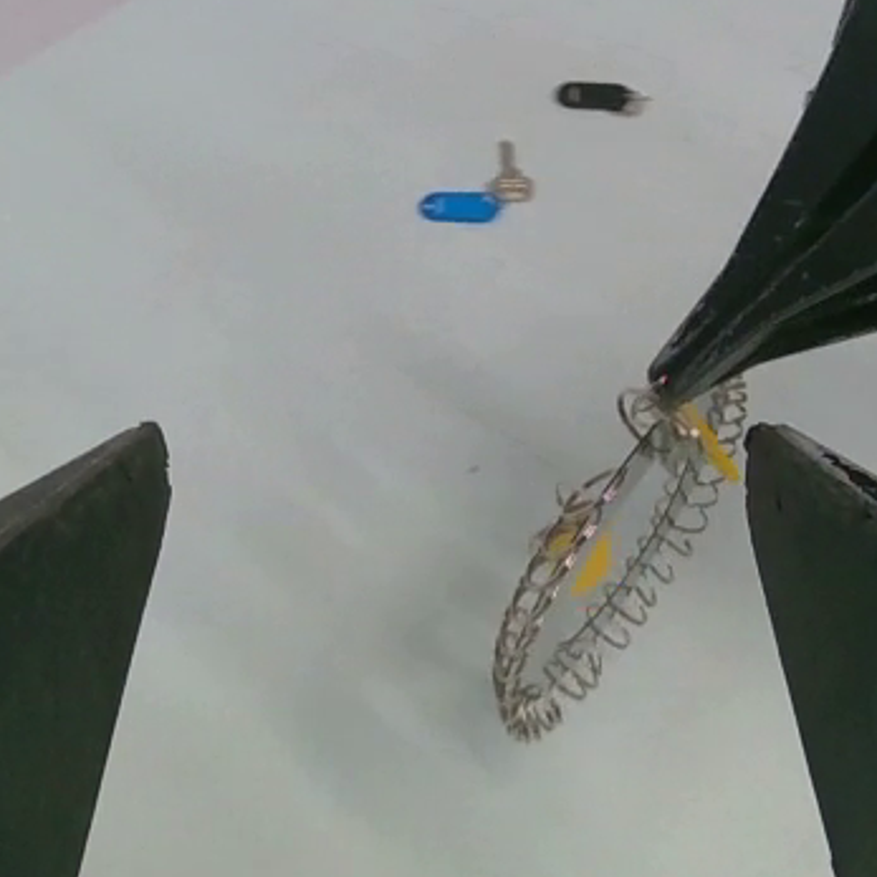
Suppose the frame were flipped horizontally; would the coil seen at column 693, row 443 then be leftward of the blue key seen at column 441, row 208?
yes
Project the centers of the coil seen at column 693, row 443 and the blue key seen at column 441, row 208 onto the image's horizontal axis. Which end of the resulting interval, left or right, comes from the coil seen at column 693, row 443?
right
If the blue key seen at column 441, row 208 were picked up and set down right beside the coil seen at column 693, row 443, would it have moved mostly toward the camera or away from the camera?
toward the camera
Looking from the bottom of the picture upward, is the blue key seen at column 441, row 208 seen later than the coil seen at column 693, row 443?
yes
